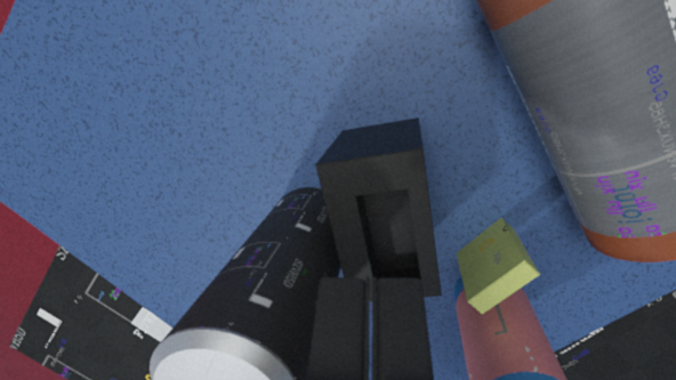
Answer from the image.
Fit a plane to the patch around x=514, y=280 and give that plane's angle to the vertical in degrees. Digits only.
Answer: 90
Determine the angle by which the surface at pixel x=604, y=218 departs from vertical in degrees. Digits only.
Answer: 35
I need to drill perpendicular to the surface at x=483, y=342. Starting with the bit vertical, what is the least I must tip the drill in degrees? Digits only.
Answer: 90
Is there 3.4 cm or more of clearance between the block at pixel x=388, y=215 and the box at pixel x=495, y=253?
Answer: Nope
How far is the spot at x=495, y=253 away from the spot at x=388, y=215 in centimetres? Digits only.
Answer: 7.1
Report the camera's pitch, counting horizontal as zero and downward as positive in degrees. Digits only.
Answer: 66
